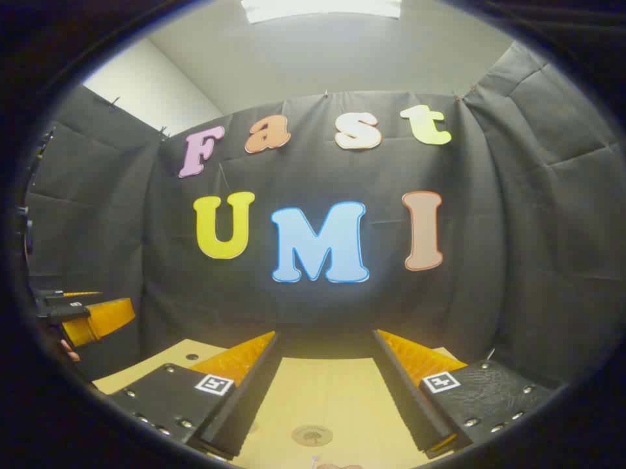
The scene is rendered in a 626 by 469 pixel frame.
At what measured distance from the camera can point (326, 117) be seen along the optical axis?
30.11 inches

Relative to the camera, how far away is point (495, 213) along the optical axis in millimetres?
586

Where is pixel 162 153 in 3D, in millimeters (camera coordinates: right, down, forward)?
(-817, -494, 831)

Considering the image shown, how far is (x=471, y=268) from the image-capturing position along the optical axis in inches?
23.70

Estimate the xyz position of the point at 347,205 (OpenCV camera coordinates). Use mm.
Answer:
(117, -111, 693)

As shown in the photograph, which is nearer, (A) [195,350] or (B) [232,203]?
(A) [195,350]

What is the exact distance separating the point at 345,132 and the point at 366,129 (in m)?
0.087

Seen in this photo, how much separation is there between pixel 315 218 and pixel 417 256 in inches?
14.95

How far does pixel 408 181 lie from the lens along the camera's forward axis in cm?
67.0

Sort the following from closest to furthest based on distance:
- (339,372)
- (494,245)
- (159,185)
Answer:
1. (339,372)
2. (494,245)
3. (159,185)

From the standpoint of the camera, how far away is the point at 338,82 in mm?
1409

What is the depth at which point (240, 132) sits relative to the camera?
0.850 metres

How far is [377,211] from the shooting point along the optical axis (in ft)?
2.235

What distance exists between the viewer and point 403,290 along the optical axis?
636 millimetres

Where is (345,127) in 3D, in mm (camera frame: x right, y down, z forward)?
(126, -500, 750)

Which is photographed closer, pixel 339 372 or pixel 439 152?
pixel 339 372

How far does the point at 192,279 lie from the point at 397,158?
3.285 ft

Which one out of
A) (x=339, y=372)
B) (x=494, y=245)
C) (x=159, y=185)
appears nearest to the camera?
(x=339, y=372)

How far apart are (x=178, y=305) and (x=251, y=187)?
0.709m

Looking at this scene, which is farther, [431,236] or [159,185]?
[159,185]

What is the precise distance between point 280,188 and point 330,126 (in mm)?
358

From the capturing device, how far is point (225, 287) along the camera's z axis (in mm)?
760

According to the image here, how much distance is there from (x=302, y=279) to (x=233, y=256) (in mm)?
287
